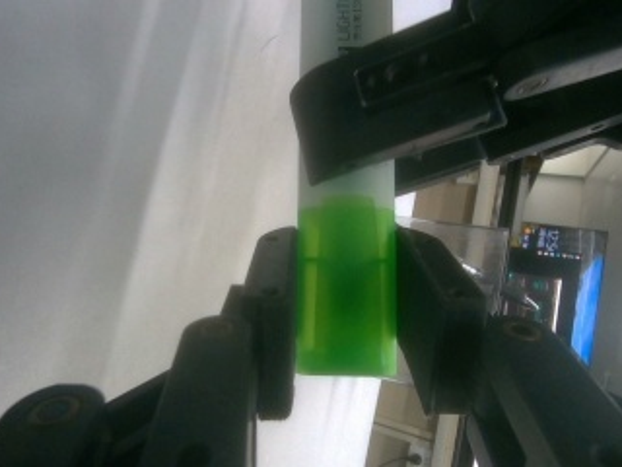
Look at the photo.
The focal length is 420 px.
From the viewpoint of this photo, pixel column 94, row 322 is 10.6 centimetres away.
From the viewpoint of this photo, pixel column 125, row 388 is 11.9 centimetres away.
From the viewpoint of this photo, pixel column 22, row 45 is 8.1 centimetres away.
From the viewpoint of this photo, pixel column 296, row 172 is 20.0 centimetres away.
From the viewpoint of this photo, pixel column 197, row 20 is 12.4 centimetres away.
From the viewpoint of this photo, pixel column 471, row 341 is 6.9 centimetres away.
